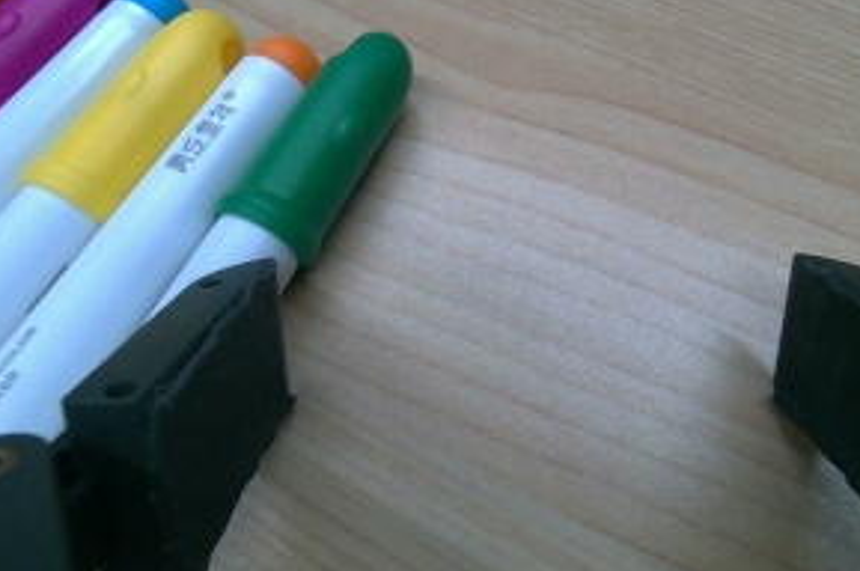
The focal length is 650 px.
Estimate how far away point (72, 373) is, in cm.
8.0
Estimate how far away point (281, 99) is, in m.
0.106
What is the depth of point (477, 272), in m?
0.113
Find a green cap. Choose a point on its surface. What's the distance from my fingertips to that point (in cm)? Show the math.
Where the fingertips would meet: pixel (526, 284), depth ≈ 11.2 cm
Green cap: pixel (293, 188), depth ≈ 9.2 cm
Forward = object depth - fingertip depth = 9.2 - 11.2 = -2.0 cm
Right of the fingertips ≈ -3.5 cm
Down from the fingertips ≈ -1.5 cm
Straight-line distance = √(forward² + right² + down²) = √((-2.0)² + (-3.5)² + (-1.5)²) = 4.3 cm
